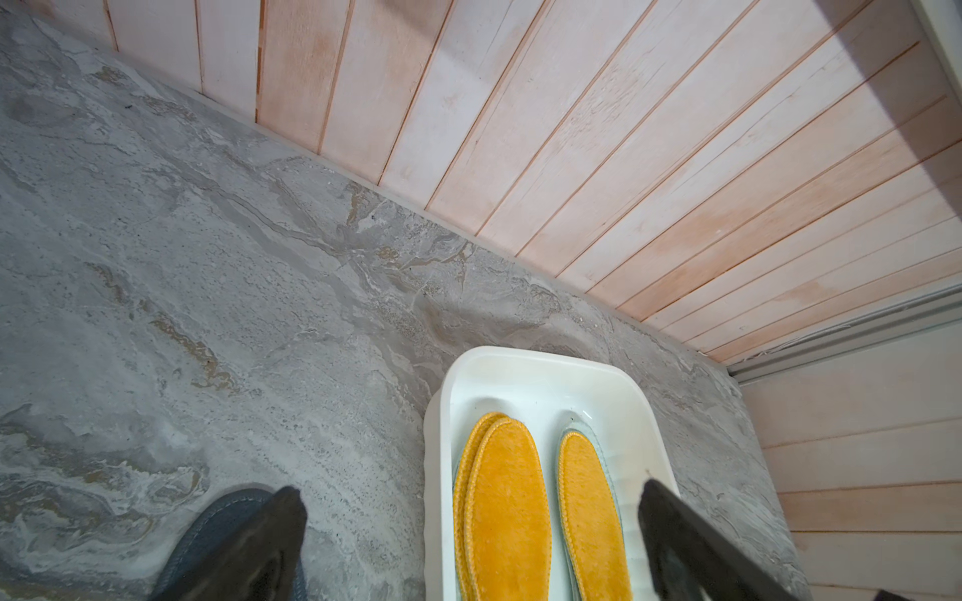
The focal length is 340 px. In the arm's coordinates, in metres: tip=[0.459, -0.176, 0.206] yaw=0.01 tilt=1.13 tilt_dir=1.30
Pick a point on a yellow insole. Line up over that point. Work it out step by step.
Yellow insole: at (586, 502)
Spot straight below the gripper: (331, 527)
Offset right in the picture ≈ 0.217 m
Offset up in the picture ≈ 0.022 m
Picture right, in the arm's axes = (cos(yaw), sin(yaw)) = (cos(0.01), sin(0.01)) = (1.000, 0.010)
Picture up, in the arm's axes = (-sin(yaw), cos(yaw)) = (-0.010, 1.000)
Move = offset right · picture right + offset up · picture up = 0.217 · (1.000, 0.010) + 0.022 · (-0.010, 1.000) = (0.217, 0.024) m
Goal = tip + move = (0.459, -0.176) + (0.217, 0.024) = (0.676, -0.152) m
Length of the move = √(0.217² + 0.024²) = 0.218 m
Lined up before moving (within 0.02 m)? 0.218 ≥ 0.02, so no
